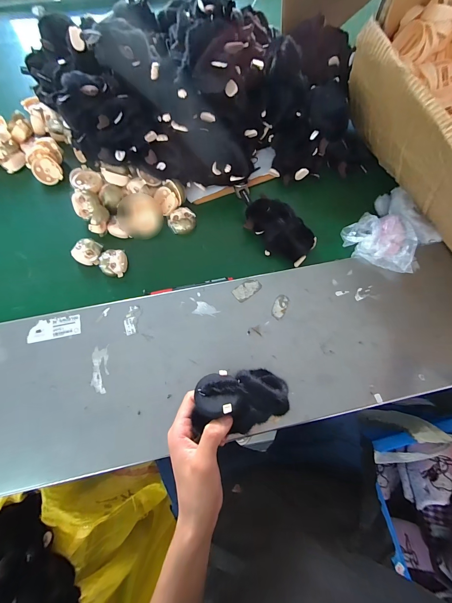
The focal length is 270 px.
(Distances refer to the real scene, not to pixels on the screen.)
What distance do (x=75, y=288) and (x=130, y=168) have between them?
24.0cm

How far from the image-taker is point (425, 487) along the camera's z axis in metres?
0.580

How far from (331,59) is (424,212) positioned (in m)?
0.335

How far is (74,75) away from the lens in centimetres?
37.9

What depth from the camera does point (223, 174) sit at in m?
0.481

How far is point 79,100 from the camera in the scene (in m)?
0.380

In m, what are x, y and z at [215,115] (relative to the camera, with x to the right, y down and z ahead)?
(-0.019, -0.319, 0.460)

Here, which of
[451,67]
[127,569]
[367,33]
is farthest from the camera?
[127,569]

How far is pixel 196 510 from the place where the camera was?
27.0 cm

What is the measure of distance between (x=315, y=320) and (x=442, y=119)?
1.014 feet

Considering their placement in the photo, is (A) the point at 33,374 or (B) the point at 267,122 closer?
(A) the point at 33,374

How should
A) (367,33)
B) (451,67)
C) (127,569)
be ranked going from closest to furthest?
(367,33) → (451,67) → (127,569)

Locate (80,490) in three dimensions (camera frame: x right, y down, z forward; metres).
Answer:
(-0.277, 0.361, 0.514)

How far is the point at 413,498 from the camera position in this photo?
0.623 metres

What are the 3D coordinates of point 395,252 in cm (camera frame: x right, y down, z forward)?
(29.5, -8.6, 46.9)

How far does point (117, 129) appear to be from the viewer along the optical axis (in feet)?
1.347

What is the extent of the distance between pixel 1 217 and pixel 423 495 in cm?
102.6

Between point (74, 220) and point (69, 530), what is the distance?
21.57 inches

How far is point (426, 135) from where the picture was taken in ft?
1.208

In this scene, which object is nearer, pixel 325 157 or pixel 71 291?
pixel 71 291

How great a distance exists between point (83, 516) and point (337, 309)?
0.562m

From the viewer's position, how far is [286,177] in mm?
529

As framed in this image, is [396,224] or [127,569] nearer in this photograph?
[396,224]
